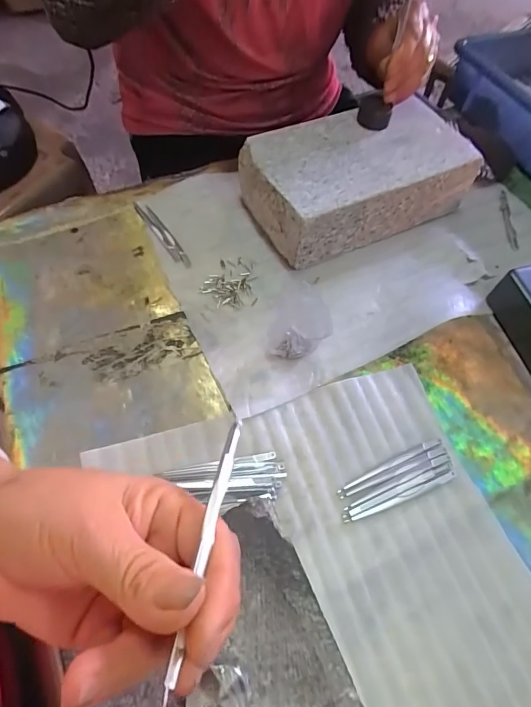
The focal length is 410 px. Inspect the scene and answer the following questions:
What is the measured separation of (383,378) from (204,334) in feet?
0.607

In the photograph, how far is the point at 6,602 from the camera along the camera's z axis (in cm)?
16.4

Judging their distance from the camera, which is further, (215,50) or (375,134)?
(215,50)

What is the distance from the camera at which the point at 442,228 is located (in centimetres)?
51.0

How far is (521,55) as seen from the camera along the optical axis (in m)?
0.644

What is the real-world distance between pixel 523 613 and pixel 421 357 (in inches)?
8.96

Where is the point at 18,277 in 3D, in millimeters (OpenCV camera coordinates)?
(-264, -81, 435)

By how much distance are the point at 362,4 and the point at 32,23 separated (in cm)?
175.9

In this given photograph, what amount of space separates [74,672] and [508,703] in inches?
12.46

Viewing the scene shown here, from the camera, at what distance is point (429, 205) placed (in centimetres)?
48.8

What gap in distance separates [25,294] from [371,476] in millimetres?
389

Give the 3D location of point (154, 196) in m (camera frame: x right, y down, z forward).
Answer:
(-0.137, -0.192, 0.500)

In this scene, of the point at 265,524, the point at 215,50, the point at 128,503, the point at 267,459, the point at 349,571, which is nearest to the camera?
the point at 128,503

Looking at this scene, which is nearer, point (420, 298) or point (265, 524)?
point (265, 524)

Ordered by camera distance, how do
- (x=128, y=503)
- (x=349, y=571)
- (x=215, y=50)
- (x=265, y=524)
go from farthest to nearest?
(x=215, y=50) > (x=349, y=571) > (x=265, y=524) > (x=128, y=503)

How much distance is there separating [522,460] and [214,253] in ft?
1.232

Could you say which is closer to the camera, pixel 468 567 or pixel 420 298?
pixel 468 567

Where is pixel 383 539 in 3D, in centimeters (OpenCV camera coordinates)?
(9.6, 15.0, 33.0)

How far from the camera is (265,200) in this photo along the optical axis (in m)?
0.455

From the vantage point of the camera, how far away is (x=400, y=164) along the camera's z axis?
44.8cm

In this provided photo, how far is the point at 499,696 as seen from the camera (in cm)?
28.8

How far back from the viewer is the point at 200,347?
410 millimetres

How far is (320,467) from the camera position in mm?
356
